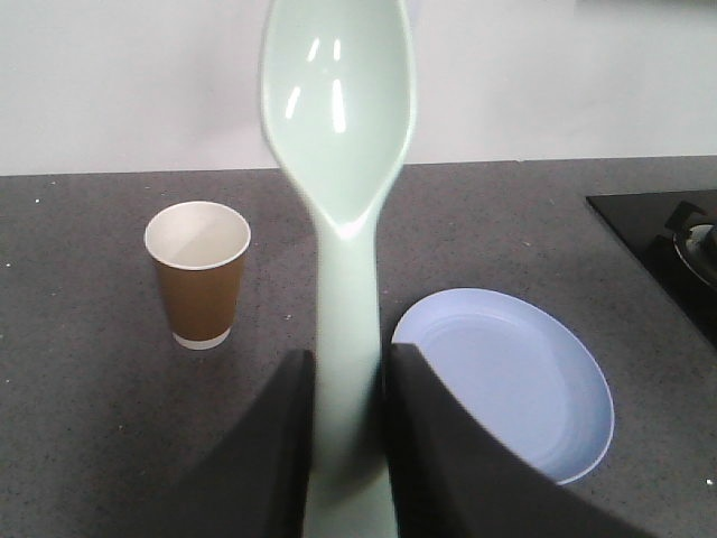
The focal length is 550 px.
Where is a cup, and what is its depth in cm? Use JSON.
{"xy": [195, 240], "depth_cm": 54.0}
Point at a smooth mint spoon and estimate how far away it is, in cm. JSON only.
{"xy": [337, 66], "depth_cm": 12.9}
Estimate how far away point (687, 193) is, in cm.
89.7
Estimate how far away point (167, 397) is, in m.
0.51
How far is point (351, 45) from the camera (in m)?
0.13
